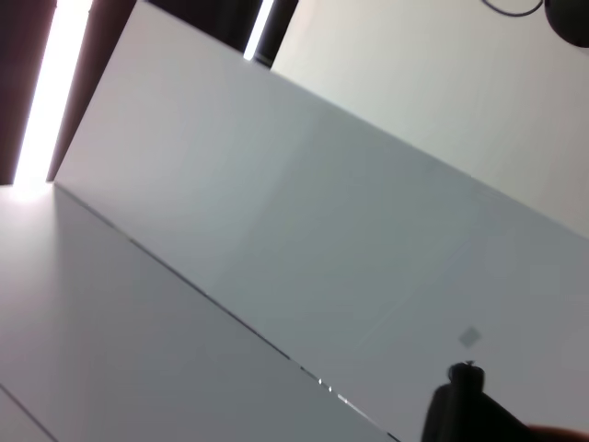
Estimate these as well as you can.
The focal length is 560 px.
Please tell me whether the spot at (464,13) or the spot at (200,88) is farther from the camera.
The spot at (464,13)
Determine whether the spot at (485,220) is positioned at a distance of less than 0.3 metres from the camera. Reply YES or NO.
NO
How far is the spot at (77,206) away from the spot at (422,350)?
0.657 metres
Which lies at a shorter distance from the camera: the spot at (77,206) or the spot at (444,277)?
The spot at (444,277)
